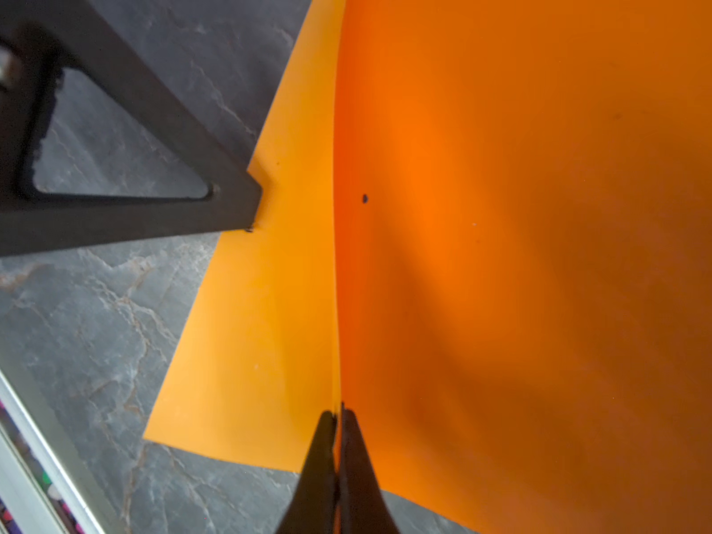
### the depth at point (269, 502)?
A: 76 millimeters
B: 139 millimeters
B

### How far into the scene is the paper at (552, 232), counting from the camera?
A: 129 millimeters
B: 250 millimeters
A

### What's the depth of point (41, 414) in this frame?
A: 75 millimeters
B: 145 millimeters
B

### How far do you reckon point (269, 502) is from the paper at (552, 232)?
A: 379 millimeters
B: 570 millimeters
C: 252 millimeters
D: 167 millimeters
D

